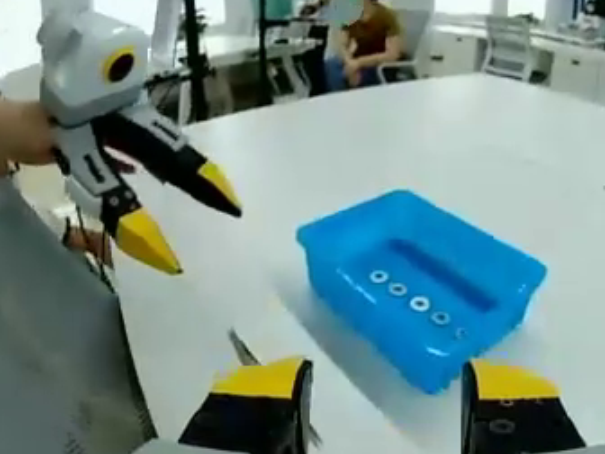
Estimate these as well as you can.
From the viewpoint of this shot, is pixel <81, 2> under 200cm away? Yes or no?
no
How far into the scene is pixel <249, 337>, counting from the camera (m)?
Around 0.287m.
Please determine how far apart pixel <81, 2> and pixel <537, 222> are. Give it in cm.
About 453.1cm apart.
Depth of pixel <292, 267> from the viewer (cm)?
Looks like 35.5cm.
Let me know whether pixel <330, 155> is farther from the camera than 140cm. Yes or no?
no
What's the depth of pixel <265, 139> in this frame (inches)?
It's about 25.7in away.
